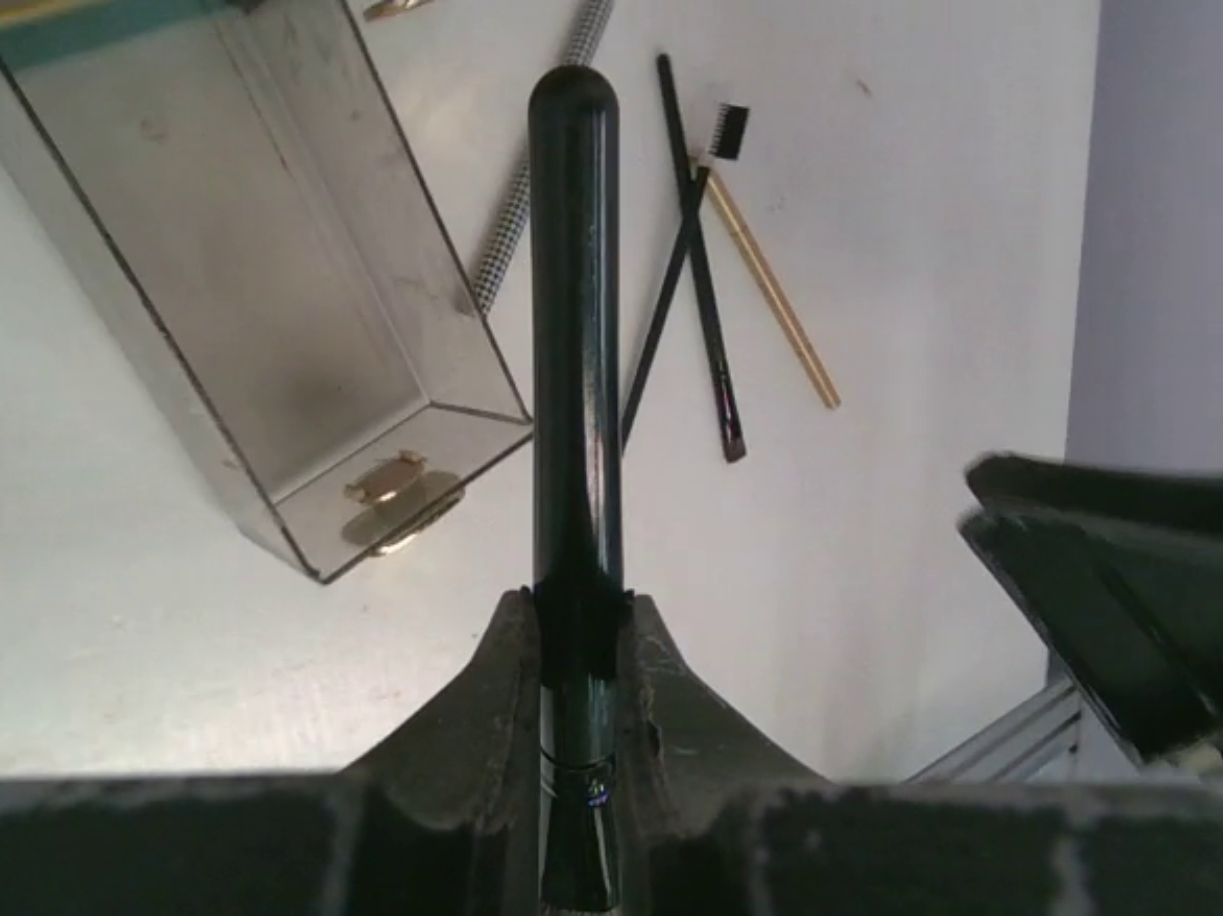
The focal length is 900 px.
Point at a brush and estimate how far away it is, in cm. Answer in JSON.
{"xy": [572, 109], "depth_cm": 10.3}
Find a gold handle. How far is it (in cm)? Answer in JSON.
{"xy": [714, 188], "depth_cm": 38.2}
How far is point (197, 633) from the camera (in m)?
0.279
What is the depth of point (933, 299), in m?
0.509
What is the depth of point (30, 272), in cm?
23.6
